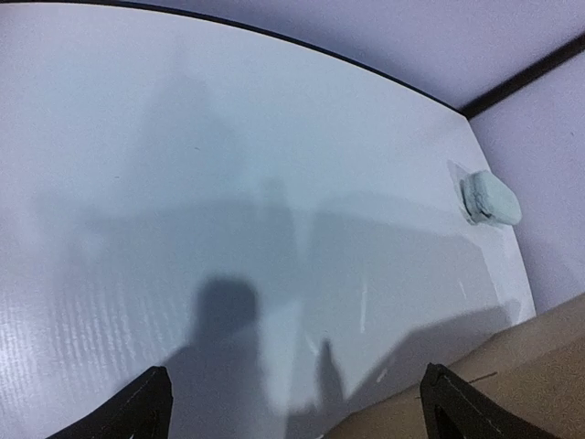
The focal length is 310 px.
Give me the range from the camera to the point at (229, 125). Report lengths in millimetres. about 236 millimetres
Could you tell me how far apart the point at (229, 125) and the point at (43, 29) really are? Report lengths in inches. about 7.3 inches
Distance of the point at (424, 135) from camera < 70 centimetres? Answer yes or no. yes
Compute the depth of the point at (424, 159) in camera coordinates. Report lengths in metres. about 0.409 metres
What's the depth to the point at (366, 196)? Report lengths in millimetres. about 298 millimetres
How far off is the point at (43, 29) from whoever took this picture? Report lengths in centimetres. about 16.7 centimetres
